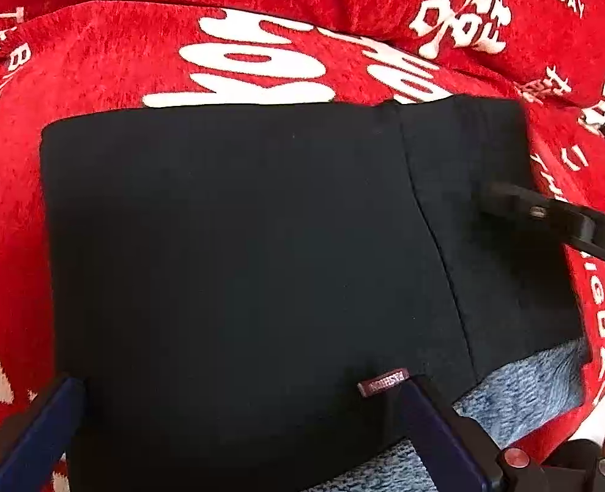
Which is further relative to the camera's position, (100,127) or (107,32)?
(107,32)

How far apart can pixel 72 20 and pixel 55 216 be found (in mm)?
282

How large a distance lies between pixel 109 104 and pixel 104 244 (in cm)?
16.9

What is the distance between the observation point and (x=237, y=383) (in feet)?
0.349

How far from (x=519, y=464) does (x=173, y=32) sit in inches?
15.04

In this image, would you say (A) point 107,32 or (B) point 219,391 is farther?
(A) point 107,32

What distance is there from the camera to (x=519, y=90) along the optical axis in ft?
1.902

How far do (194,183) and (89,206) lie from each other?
1.55 inches

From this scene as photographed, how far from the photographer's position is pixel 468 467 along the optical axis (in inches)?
2.69

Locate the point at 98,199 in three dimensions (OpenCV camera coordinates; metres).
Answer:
(-0.072, -0.018, 0.120)

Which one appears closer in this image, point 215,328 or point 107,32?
point 215,328

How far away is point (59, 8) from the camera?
0.841 feet

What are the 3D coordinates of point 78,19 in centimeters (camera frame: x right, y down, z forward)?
(-20.0, -22.1, 26.4)

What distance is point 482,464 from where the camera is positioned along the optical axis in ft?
0.216

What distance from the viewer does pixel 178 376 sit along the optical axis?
102mm

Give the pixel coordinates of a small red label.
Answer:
(385, 383)

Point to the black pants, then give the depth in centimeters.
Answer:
(249, 265), 12.3 centimeters

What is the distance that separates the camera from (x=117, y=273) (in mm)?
111

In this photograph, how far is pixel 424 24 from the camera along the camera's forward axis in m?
0.414
